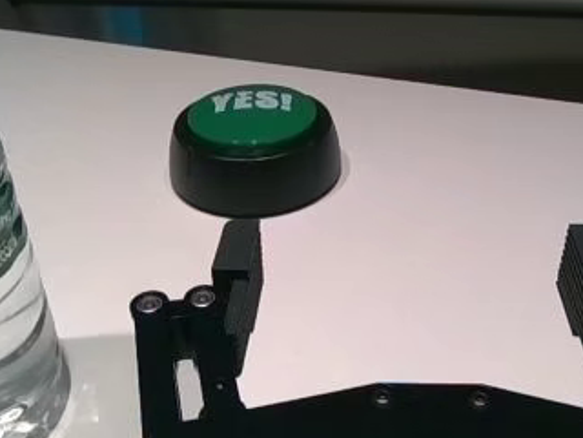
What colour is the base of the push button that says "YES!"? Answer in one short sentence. The base of the button is black.
Estimate how far from the lens the green button seen at <255, 152> is. Around 33.1 cm.
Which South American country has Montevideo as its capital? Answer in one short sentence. Montevideo is the capital of Uruguay.
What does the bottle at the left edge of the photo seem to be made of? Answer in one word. Plastic
What's the depth of the spot at <458, 121> in this frame? Around 40.4 cm.
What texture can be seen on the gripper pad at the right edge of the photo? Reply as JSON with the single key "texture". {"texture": "ridged"}
